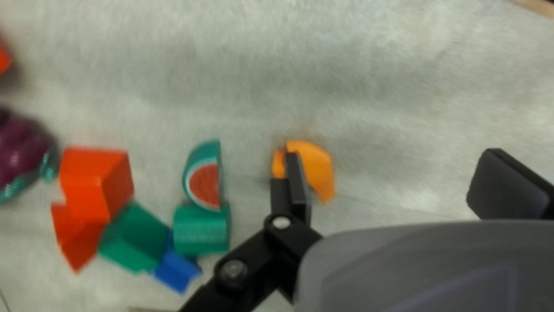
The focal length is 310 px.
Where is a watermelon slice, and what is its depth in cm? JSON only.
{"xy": [200, 176], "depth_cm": 21.9}
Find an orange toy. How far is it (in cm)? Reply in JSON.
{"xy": [95, 169], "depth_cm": 20.8}
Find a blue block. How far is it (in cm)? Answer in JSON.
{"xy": [177, 270], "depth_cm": 26.8}
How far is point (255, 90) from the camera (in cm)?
20.3
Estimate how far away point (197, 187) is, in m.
0.225
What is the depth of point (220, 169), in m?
0.230
